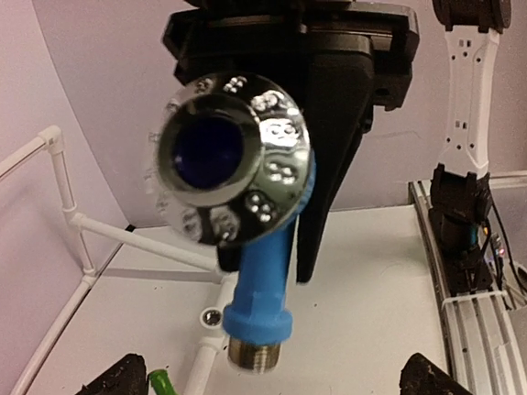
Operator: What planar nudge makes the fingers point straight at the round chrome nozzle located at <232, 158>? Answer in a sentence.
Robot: The in-plane displacement between the gripper axis and the round chrome nozzle located at <232, 158> amounts to 0.3 inches to the left and 2.8 inches up.
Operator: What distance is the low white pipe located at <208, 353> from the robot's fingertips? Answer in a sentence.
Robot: The distance separating the low white pipe located at <208, 353> from the fingertips is 13.9 inches.
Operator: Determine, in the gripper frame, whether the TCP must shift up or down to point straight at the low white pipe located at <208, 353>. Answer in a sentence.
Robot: For pointing at the low white pipe located at <208, 353>, the required vertical shift in the end effector's frame is down.
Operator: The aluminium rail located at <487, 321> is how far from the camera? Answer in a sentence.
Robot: In camera coordinates, the aluminium rail located at <487, 321> has a depth of 13.2 inches.
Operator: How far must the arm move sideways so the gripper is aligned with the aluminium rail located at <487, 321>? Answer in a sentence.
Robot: For the fingers to line up with the aluminium rail located at <487, 321>, the hand should shift 11.0 inches to the right.
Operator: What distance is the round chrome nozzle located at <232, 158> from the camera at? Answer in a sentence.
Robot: Seen from the camera, the round chrome nozzle located at <232, 158> lies at a depth of 2.3 inches.
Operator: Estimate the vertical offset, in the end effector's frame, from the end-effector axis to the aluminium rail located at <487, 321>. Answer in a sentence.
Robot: The gripper's vertical error to the aluminium rail located at <487, 321>, expressed in its own frame, is 7.3 inches down.
